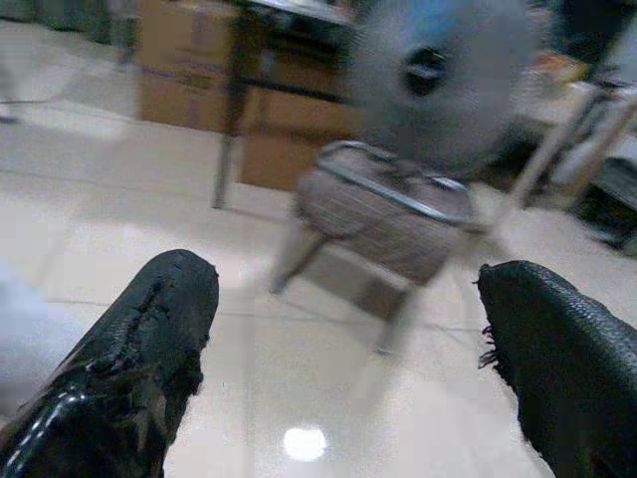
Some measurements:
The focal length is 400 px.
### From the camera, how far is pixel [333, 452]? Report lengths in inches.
34.6 in

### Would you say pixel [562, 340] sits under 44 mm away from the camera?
No

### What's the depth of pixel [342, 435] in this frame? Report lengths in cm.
91.1 cm

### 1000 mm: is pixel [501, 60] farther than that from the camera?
No

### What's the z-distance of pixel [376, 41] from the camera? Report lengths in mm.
902 mm

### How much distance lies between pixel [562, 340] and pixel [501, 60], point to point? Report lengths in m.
0.922 m

